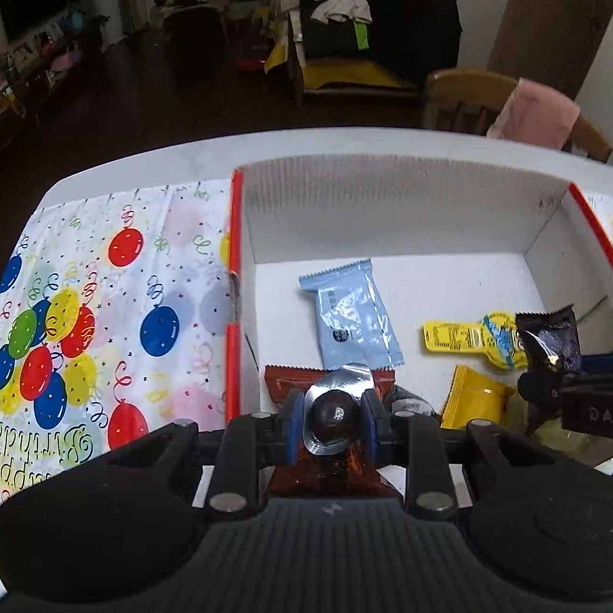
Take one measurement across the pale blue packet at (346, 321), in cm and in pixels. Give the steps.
True size ≈ 5.5 cm
Opposite edges: (318, 330), (386, 310)
Size in the image = √((386 − 318)² + (330 − 310)²) = 71 px
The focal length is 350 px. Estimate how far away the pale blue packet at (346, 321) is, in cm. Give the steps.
Depth = focal length × true size / size in the image = 350 × 5.5 / 71 = 27.1 cm
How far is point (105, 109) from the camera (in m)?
1.747
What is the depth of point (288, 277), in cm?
30.2
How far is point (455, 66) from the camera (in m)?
1.532
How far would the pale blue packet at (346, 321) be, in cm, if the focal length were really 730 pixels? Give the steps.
Depth = focal length × true size / size in the image = 730 × 5.5 / 71 = 56.5 cm
